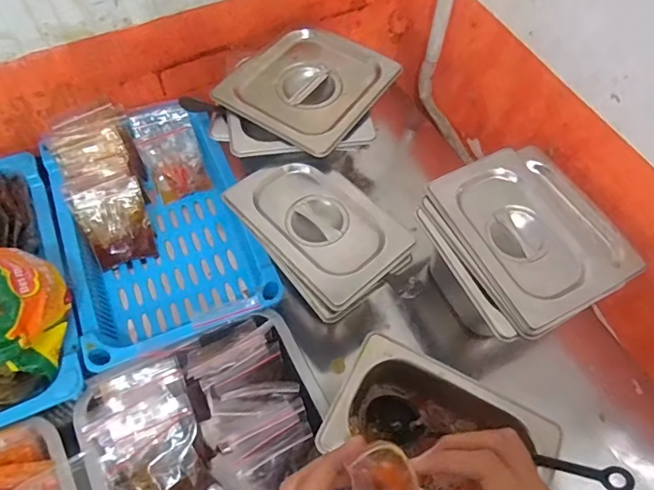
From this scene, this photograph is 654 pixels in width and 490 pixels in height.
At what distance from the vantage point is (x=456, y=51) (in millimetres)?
620

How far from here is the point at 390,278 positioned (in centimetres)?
43.2

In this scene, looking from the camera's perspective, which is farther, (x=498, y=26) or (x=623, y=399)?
(x=498, y=26)

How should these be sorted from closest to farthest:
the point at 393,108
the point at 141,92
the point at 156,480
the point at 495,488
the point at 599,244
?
the point at 495,488
the point at 156,480
the point at 599,244
the point at 141,92
the point at 393,108

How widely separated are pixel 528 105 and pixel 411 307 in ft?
0.934

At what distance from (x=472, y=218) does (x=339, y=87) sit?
0.717ft

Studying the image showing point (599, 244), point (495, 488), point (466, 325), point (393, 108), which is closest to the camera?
point (495, 488)

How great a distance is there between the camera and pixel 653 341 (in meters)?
0.530

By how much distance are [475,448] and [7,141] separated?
1.900 ft

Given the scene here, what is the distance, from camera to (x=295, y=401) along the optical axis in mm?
417

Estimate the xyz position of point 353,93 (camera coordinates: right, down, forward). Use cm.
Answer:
(3.0, -17.2, 53.5)

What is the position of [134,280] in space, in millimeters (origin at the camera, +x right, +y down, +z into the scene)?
(-221, 41, 541)

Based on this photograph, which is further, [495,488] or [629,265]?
[629,265]

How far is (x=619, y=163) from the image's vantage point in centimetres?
47.7

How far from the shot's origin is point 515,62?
0.545 meters

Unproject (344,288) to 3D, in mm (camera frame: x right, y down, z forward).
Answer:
(16, 39, 425)

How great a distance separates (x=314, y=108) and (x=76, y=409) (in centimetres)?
38.5

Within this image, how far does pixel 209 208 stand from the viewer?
586 mm

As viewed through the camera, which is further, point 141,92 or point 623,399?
point 141,92

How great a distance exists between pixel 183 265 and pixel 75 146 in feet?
0.619

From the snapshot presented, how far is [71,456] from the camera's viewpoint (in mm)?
411

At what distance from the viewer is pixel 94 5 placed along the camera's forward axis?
47.6 centimetres

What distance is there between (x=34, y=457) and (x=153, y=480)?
106mm
